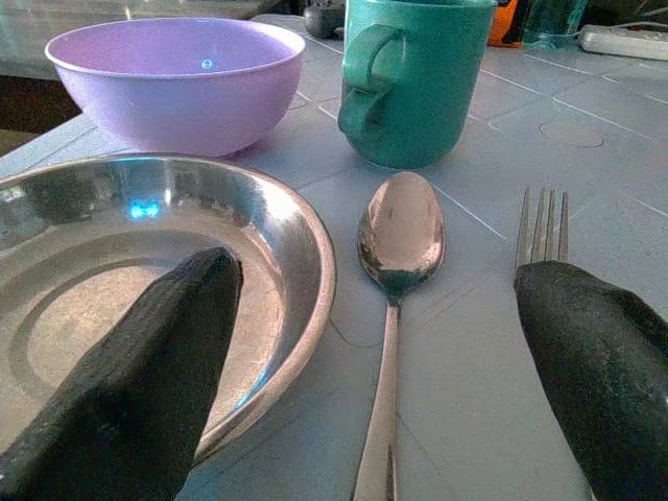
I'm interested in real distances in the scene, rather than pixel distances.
(1) Distance between point (587, 217) and point (64, 275) please
Solution: 265 mm
(2) which one closer to camera, point (153, 153) or point (587, 217)?
Solution: Point (153, 153)
(3) Tell me how far into the scene point (325, 392) sits, measured from the camera.
Solution: 142 mm
(4) Tell me which of point (184, 96) and point (613, 310) sits nearer to the lens.
Solution: Point (613, 310)
